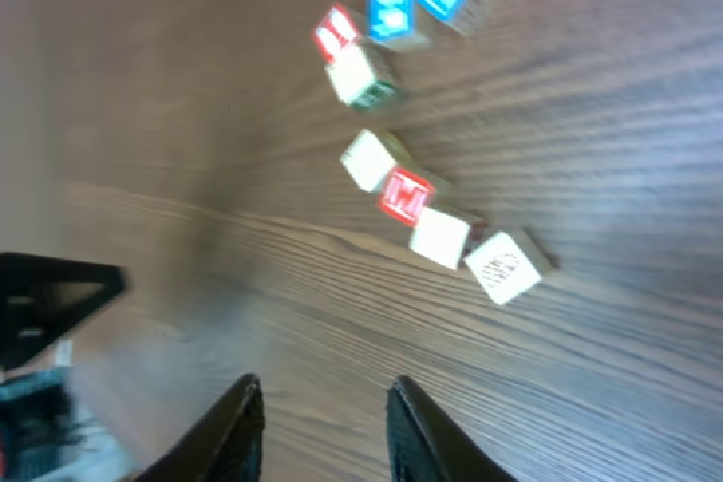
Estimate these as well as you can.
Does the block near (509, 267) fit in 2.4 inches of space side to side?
Yes.
